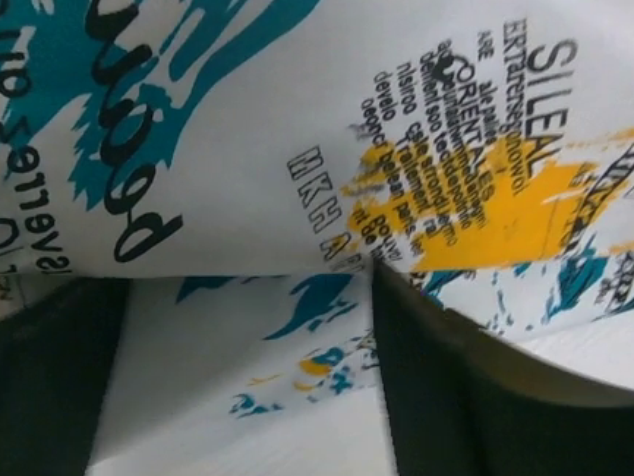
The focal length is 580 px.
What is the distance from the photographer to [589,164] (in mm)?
154

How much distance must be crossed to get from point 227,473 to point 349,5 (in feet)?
0.463

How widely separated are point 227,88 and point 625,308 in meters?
0.195

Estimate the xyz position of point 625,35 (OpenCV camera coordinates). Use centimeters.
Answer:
(6.8, -4.5, 13.0)

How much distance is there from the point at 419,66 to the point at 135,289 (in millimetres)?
86

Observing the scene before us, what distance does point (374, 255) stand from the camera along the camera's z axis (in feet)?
0.463

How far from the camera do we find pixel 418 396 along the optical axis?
0.103 m

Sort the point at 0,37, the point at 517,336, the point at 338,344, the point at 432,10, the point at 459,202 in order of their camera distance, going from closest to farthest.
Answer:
the point at 0,37 → the point at 432,10 → the point at 459,202 → the point at 338,344 → the point at 517,336

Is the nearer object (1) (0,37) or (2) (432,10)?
(1) (0,37)

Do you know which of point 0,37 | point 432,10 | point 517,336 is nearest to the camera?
point 0,37

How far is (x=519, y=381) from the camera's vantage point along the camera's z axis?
79 millimetres

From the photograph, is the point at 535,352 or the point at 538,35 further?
the point at 535,352

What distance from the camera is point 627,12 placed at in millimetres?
128

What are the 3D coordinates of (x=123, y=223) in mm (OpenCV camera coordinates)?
(-37, -3, 107)

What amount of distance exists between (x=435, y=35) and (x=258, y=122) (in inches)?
1.55

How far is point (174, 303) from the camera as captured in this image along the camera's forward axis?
0.145 m

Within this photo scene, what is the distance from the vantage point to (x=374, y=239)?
0.450 feet

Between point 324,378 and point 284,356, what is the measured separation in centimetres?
2.0

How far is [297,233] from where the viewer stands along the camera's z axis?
0.124 m

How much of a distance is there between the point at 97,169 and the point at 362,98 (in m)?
0.051

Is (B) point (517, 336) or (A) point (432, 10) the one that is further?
(B) point (517, 336)

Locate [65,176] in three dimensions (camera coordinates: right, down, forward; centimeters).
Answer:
(-4.4, -1.1, 9.6)

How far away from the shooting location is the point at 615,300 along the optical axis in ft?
0.731
